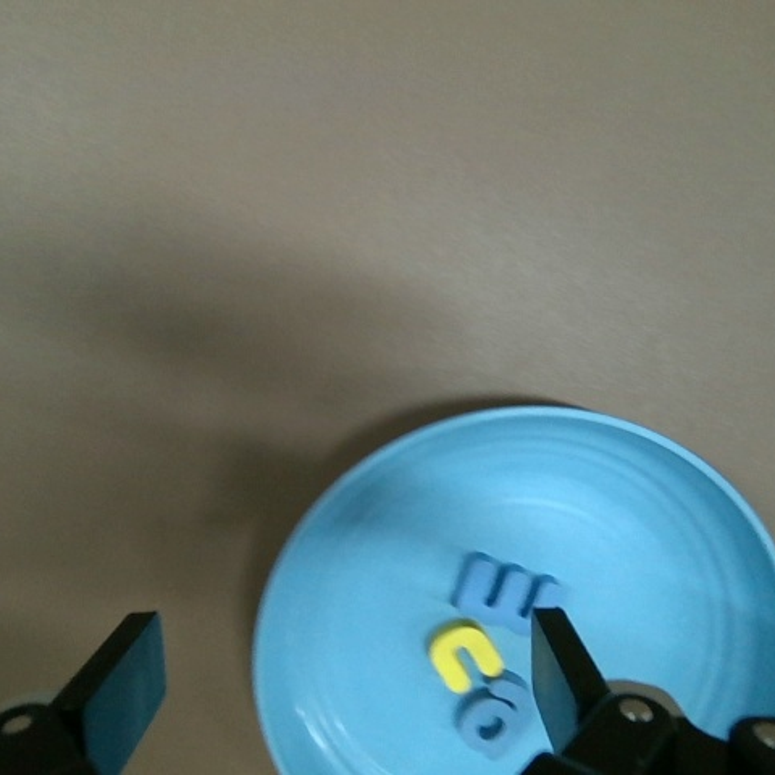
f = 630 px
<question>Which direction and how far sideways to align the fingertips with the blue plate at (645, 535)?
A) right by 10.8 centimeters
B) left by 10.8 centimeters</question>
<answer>A</answer>
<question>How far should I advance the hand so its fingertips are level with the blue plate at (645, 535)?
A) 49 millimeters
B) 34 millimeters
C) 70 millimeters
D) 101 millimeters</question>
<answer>C</answer>
